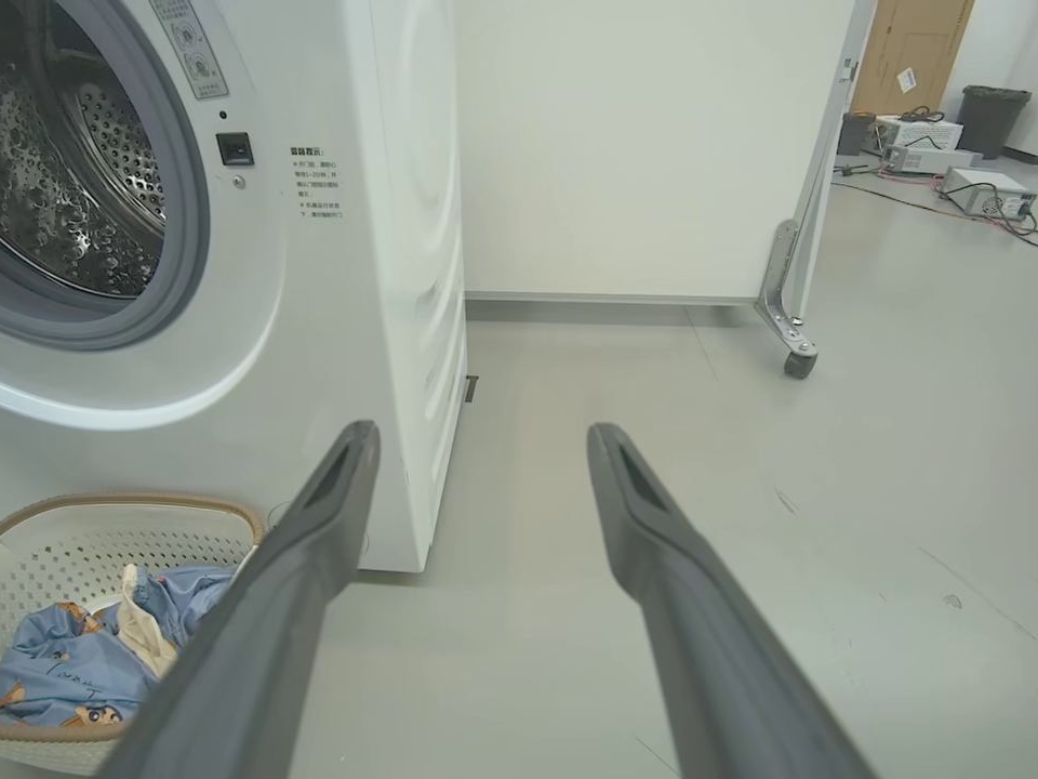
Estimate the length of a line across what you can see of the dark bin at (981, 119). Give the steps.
Physical size ~ 22.5 cm
Edges: (959, 115), (1013, 126)
Apparent size = sqrt((1013 - 959)**2 + (126 - 115)**2) = 55 px
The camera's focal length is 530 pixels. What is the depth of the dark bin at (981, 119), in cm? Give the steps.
Depth = focal length * physical size / apparent size = 530 * 22.5 / 55 = 216.8 cm
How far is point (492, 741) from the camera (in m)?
0.464
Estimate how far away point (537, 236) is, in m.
0.965
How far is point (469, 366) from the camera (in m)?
0.982
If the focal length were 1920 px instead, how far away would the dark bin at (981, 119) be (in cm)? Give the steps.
Depth = focal length * physical size / apparent size = 1920 * 22.5 / 55 = 785.5 cm
